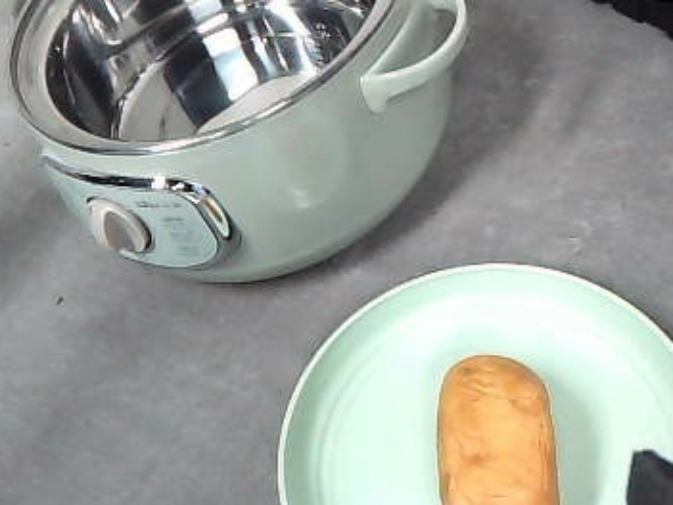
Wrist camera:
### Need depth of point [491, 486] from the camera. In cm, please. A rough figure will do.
36

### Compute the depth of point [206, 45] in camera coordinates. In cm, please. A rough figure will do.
59

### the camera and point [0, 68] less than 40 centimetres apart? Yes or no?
no

